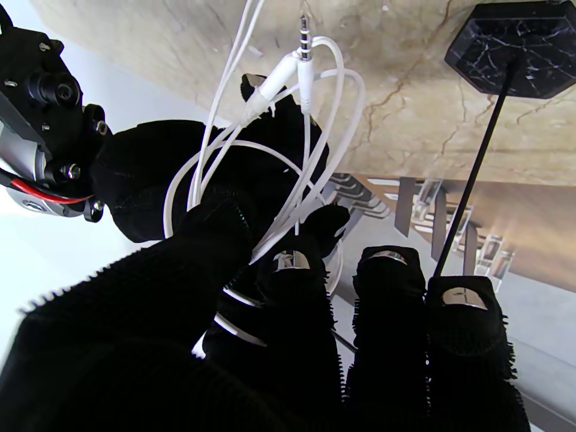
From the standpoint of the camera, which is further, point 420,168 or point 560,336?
point 420,168

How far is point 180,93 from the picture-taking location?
757 mm

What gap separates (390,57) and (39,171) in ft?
0.936

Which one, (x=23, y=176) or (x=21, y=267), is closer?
(x=23, y=176)

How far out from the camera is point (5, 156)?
0.195 m

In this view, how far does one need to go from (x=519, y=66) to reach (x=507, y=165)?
9.48 inches

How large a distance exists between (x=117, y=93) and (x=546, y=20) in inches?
36.10

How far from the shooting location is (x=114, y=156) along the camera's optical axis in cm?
19.5

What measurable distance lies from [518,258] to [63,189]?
541 mm

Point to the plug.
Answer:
(303, 36)

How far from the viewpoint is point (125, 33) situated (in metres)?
0.527

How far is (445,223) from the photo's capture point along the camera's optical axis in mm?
594

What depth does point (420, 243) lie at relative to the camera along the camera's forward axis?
626mm

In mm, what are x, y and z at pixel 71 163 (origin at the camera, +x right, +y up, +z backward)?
(-126, 31, -204)

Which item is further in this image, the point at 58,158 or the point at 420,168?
the point at 420,168

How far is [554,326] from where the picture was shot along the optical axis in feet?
1.285

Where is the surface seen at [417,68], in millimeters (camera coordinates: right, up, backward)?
(120, 137, -299)

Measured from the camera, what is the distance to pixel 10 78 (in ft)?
0.520
